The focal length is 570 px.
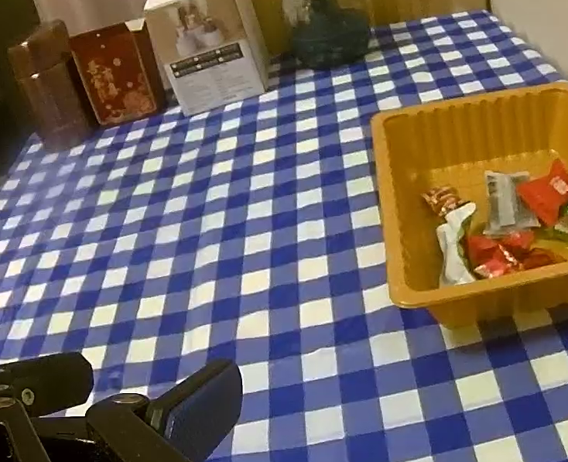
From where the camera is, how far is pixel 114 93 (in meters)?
0.874

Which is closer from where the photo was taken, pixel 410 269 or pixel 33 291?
pixel 410 269

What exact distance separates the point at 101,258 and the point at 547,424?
1.610 feet

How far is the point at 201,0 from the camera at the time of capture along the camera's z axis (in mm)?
759

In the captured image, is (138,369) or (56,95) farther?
(56,95)

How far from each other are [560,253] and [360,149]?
0.923ft

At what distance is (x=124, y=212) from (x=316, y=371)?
371 mm

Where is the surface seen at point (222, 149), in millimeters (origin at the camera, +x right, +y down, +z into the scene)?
(-82, -104, 752)

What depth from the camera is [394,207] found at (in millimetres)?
450

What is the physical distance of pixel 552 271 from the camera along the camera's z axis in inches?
13.71

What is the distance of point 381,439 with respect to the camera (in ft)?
1.197

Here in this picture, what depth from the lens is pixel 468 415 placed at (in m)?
0.357

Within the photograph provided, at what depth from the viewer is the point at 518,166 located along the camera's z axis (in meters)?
0.547

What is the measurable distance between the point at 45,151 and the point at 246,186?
0.460 metres

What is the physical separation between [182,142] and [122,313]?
1.065 ft

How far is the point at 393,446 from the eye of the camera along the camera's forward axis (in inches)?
14.09

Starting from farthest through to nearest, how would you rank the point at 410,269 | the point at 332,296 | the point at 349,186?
the point at 349,186 → the point at 332,296 → the point at 410,269

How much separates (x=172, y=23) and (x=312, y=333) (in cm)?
52.5

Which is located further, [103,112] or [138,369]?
[103,112]

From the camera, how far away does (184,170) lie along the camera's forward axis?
73.5cm

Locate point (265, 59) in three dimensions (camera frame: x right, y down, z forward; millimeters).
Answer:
(-36, -269, 900)

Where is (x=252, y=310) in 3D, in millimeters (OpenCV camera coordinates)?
(-28, 68, 500)

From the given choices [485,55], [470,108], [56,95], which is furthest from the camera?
[56,95]
